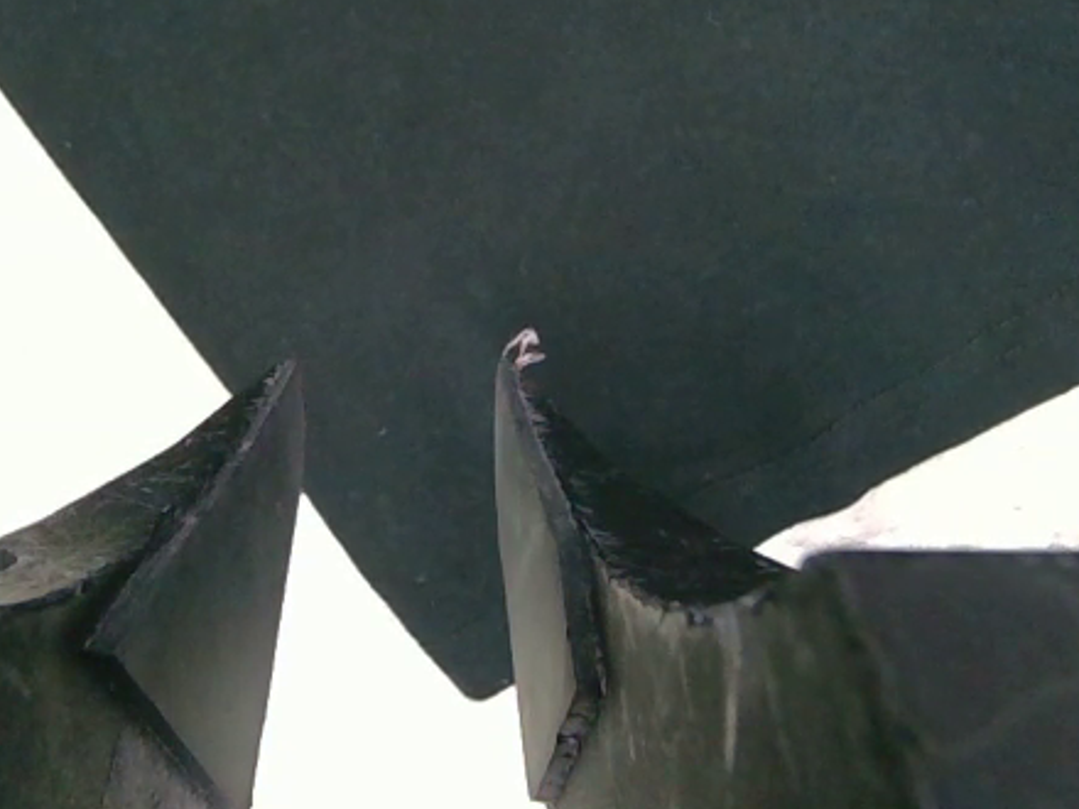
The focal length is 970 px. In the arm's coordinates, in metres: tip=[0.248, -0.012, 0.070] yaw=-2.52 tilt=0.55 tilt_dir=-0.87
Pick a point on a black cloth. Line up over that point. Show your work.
Black cloth: at (717, 35)
Where the gripper would land: (422, 265)
Gap right in the picture ≈ 0.059 m
Gap up in the picture ≈ 0.048 m
Picture right, in the arm's axes = (cos(yaw), sin(yaw)) = (cos(-2.52), sin(-2.52)) = (-0.813, -0.582)
Picture up, in the arm's axes = (-sin(yaw), cos(yaw)) = (0.582, -0.813)
Move = gap right × picture right + gap up × picture up = 0.059 × (-0.813, -0.582) + 0.048 × (0.582, -0.813) = (-0.020, -0.073) m
Target = tip + move = (0.248, -0.012) + (-0.020, -0.073) = (0.228, -0.085) m
Length of the move = √((-0.020)² + (-0.073)²) = 0.076 m
Lined up already (within 0.02 m)? 0.076 ≥ 0.02, so no
